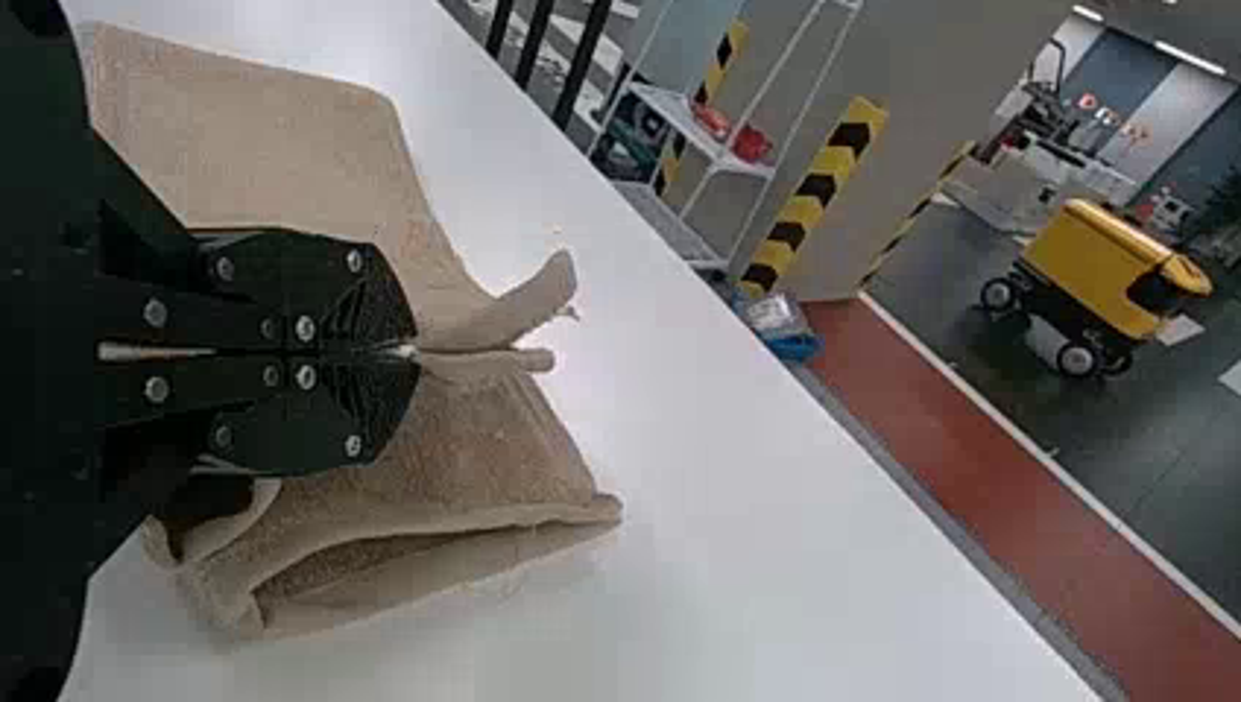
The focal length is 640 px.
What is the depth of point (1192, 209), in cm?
876.4
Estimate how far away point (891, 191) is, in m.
2.430
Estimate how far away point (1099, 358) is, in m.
3.293
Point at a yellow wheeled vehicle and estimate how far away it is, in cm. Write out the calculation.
Location: (1099, 270)
Edge pixels: (1036, 237), (1148, 340)
Size in pixels = sqrt((1148 - 1036)**2 + (340 - 237)**2) = 152 px
Physical size ~ 75.1 cm
Depth = focal length * physical size / size in pixels = 640 * 75.1 / 152 = 316.2 cm
